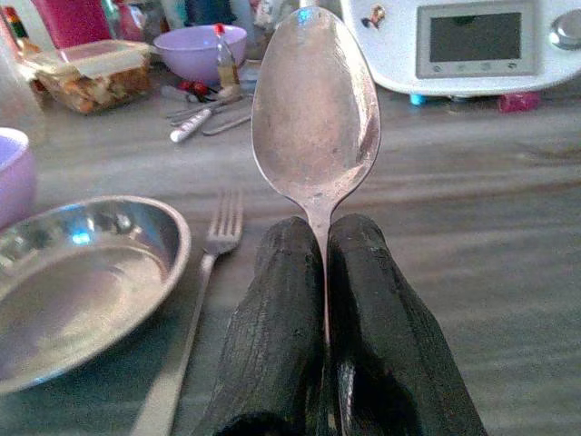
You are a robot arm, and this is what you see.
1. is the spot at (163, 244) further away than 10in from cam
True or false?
False.
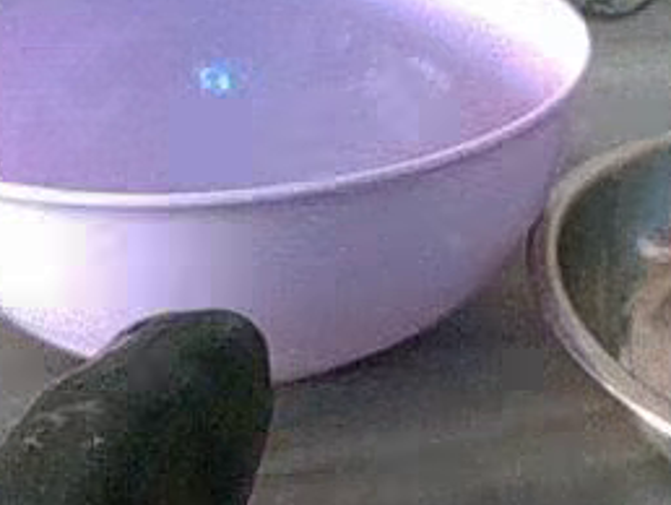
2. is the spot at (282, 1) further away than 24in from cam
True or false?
False.
